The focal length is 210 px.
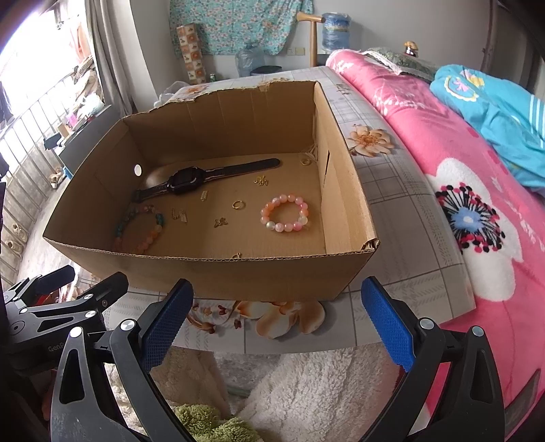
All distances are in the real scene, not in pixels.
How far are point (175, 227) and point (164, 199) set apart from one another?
6.0 cm

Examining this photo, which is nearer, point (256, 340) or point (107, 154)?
point (256, 340)

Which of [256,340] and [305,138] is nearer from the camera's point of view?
[256,340]

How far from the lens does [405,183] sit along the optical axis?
0.226m

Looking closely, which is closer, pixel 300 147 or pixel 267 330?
pixel 267 330

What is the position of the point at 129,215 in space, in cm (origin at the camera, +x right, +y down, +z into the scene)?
(-21.6, -1.3, 24.8)

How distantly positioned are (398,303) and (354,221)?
0.167ft

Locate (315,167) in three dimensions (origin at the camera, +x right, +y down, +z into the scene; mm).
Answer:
(52, -78, 276)

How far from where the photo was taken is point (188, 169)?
275 mm

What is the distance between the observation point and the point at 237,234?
0.226 metres

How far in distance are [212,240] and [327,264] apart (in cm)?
16.1

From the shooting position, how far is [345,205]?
5.00 inches

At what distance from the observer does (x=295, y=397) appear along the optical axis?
0.570ft

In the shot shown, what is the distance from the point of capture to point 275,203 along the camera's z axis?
236 mm

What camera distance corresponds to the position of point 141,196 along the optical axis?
270mm

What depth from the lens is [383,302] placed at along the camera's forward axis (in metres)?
0.082

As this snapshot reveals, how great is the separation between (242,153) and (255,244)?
0.505 ft
